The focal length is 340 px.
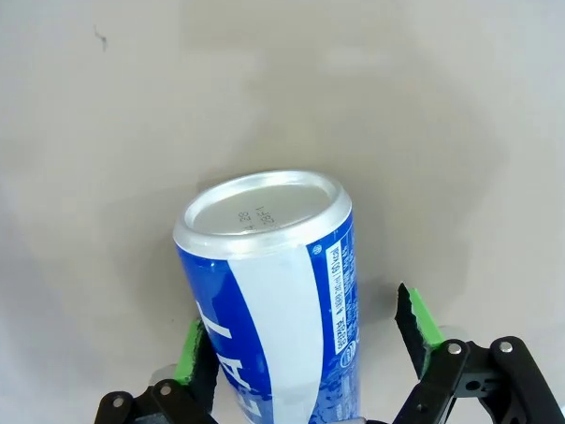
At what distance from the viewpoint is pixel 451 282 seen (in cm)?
14.4

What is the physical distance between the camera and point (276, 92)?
0.354 ft

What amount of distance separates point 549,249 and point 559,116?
0.07 meters

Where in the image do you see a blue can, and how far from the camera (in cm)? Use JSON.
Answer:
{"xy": [273, 311], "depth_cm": 8.0}

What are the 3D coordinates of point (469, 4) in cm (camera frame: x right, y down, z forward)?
(6.9, -7.8, 9.6)

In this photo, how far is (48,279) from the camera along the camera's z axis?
132 millimetres

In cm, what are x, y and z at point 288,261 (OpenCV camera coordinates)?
(0.1, 1.1, 7.5)

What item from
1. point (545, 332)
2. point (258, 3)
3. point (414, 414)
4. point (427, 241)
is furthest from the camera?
point (545, 332)

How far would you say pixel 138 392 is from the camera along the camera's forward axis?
0.16 meters

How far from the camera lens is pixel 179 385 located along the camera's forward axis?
96mm

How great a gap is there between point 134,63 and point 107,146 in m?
0.03

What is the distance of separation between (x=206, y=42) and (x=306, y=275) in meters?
0.08

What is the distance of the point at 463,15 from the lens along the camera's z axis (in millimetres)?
98

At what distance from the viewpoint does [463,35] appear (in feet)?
0.33

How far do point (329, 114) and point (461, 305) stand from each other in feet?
0.38

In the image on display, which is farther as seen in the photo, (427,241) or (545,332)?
(545,332)

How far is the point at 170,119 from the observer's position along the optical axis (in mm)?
109

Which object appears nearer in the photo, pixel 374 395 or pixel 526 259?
pixel 526 259
